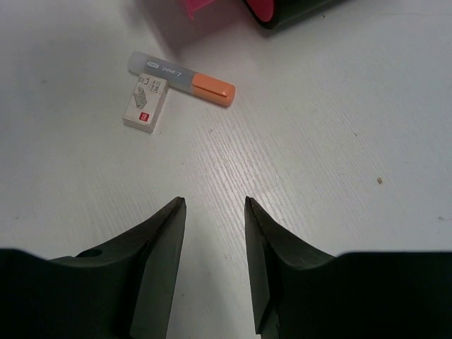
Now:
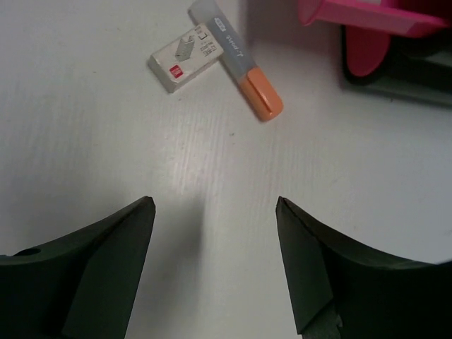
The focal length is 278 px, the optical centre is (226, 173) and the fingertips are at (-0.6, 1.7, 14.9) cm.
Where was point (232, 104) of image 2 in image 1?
[197, 110]
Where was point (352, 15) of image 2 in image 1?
out of view
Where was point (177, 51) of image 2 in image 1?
[136, 103]
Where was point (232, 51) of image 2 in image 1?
[172, 76]
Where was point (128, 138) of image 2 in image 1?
[143, 180]
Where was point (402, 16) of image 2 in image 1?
out of view
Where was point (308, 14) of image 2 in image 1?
[188, 11]
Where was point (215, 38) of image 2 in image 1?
[155, 76]
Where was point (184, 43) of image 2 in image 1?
[137, 95]
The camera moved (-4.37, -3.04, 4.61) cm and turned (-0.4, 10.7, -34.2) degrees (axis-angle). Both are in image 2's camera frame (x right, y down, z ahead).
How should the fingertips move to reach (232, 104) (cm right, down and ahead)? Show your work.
Same point in image 1: (197, 110)
Lens distortion: small
Without the rotation = (197, 110) rotated by (0.4, -10.7, 34.2) degrees = (189, 86)
Shift in x = 189 - 232 = -43 px
Pixels from centre = 189 - 226 = -37 px
Depth = (focal length * move right - pixels from centre * move ahead) / shift = (278 * (-4.37) - (-37) * 4.61) / (-43) = (-1214.86 - (-170.57)) / (-43) = -1044.29 / (-43) = 24.3 cm
Right of the camera = (x - centre x) * depth / focal length = (232 - 226) * 24.3 / 278 = 0.5 cm
Down from the camera = (y - centre y) * depth / focal length = (104 - 173) * 24.3 / 278 = -6.0 cm
From the fingertips = (right, down, depth) - fingertips = (0.5, -6.0, 24.3) - (-0.6, 1.7, 14.9) = (1.1, -7.7, 9.4) cm
Would closing now pinch that exact spot? no
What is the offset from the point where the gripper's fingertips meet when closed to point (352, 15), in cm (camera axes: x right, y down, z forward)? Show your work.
Same point in image 1: out of view, so can't triangulate
Depth by eye ≈ 18.7 cm
Right of the camera ≈ 8.7 cm
Down from the camera ≈ -10.8 cm
From the fingertips = (right, down, depth) - fingertips = (8.7, -10.8, 18.7) - (-0.6, 1.7, 14.9) = (9.3, -12.5, 3.8) cm
Would closing now pinch that exact spot? no
